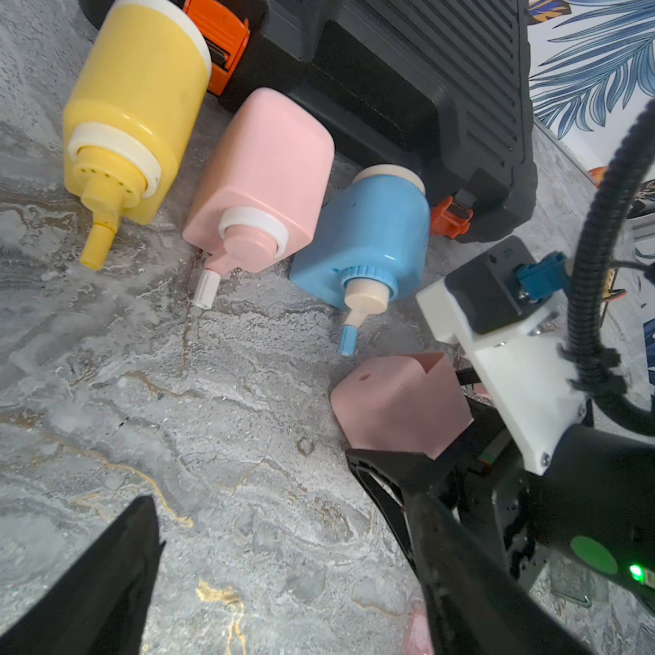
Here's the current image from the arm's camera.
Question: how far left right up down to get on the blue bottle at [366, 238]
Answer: Right: 0.045 m; up: 0.029 m.

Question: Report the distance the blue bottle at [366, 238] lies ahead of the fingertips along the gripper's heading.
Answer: Roughly 0.138 m.

